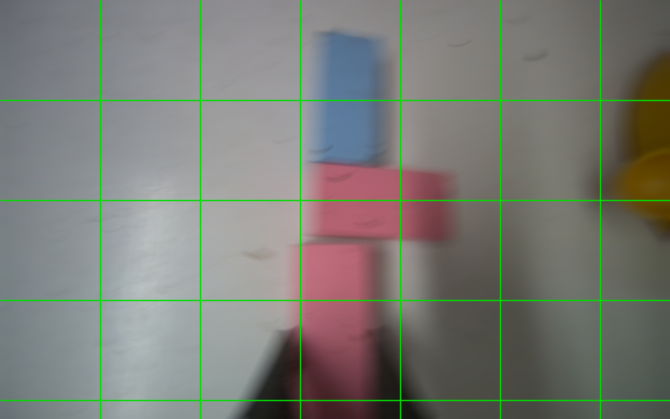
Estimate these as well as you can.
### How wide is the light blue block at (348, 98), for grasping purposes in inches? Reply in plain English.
A grasp on the light blue block at (348, 98) requires a jaw opening of about 1.1 inches.

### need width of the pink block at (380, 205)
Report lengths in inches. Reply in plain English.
Edge to edge, the pink block at (380, 205) spans 1.1 inches.

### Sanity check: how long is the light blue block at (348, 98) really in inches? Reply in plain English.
Lengthwise, the light blue block at (348, 98) comes in at around 2.3 inches.

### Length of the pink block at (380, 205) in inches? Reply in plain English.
The longest measurement of the pink block at (380, 205) is around 2.4 inches.

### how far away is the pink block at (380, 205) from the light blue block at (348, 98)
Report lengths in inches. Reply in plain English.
Going straight from the light blue block at (348, 98) to the pink block at (380, 205) covers 1.9 inches.

